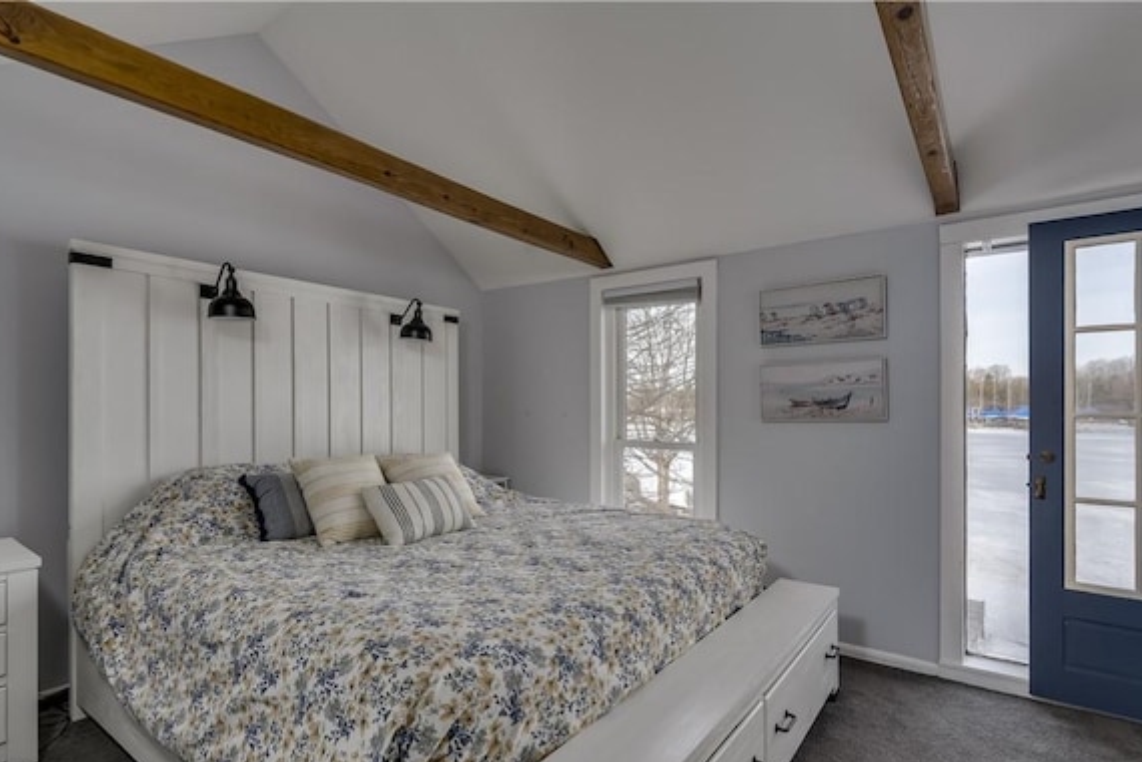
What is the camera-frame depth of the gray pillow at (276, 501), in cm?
257.8
